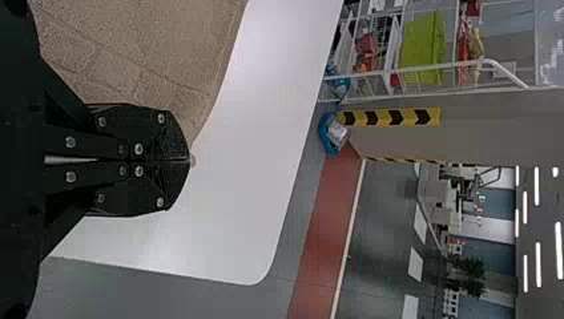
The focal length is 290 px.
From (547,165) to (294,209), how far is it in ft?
6.520

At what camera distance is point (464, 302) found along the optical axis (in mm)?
11822

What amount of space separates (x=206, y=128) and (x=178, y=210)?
0.282 feet

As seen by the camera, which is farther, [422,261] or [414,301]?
[422,261]

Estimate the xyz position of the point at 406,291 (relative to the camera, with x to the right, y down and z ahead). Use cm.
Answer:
(236.2, 263.2, 564.8)

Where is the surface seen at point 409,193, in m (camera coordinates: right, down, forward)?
(2.306, 0.661, 5.417)

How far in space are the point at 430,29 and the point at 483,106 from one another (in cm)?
72.8

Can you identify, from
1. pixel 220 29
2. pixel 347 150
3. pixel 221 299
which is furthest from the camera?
pixel 347 150

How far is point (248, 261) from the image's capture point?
0.355 m

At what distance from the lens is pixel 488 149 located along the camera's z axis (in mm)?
2221

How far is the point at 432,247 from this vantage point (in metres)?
8.857

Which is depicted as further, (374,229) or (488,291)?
(488,291)

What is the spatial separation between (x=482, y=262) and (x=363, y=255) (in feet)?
37.273

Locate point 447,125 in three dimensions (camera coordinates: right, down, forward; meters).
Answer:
(1.173, -0.238, 2.090)

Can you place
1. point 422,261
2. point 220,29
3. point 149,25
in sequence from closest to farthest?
point 149,25
point 220,29
point 422,261

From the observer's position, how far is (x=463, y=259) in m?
12.043

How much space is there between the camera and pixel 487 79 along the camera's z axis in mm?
1998

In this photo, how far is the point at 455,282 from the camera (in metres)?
12.127

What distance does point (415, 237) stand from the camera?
6262mm

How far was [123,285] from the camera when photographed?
1041 millimetres

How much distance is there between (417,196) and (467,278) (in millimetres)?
8636

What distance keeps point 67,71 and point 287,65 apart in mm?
276

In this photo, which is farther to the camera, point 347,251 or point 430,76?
point 347,251
